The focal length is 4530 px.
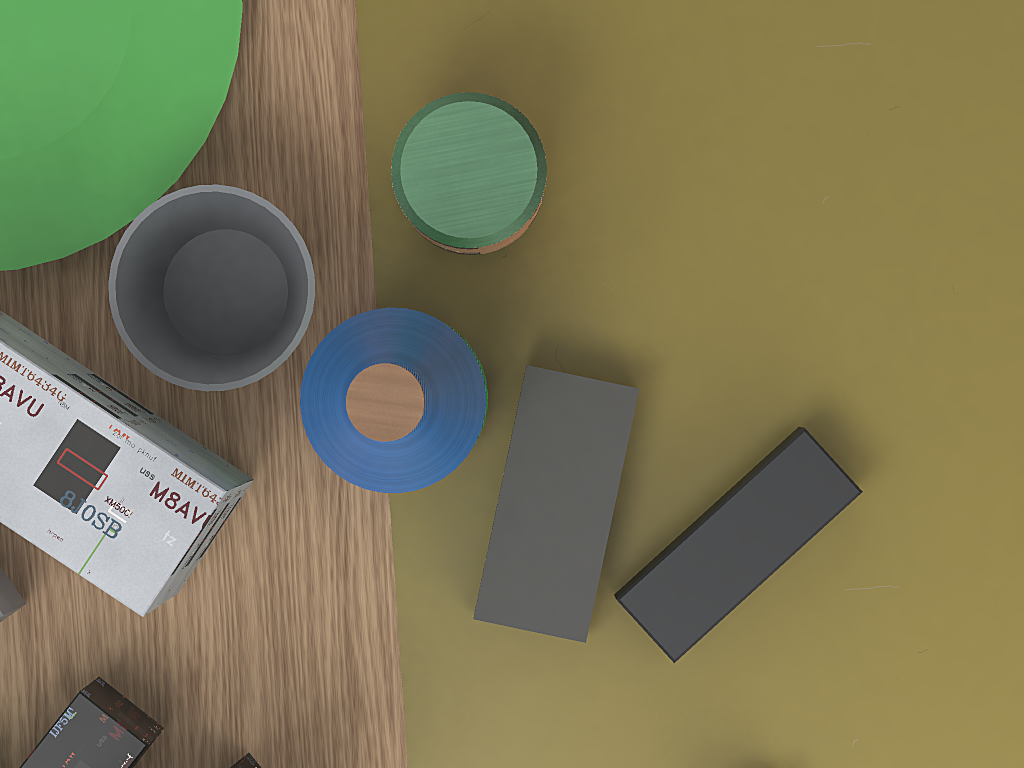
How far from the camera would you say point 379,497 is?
2.04 metres

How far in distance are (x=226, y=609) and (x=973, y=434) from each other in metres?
0.34

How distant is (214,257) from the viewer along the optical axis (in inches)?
79.98

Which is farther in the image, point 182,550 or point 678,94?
point 678,94

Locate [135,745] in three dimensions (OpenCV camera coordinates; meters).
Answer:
(-0.162, 0.155, 1.944)

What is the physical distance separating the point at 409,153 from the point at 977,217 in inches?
11.08

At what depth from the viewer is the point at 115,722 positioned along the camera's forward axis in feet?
6.38

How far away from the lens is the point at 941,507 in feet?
6.68

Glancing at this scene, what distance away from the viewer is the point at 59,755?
6.378 feet

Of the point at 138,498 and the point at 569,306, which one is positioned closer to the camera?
the point at 138,498

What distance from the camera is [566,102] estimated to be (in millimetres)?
2036

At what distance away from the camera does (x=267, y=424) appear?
203.6cm

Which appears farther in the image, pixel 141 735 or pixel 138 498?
pixel 141 735

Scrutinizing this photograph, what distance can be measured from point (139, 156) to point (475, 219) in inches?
7.35

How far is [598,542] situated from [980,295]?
20.8cm

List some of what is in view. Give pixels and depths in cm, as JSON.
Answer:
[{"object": "cup", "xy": [211, 287], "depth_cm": 203.2}]

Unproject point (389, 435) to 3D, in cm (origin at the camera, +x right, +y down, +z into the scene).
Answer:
(-4.7, 2.0, 173.5)

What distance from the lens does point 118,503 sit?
1838 millimetres
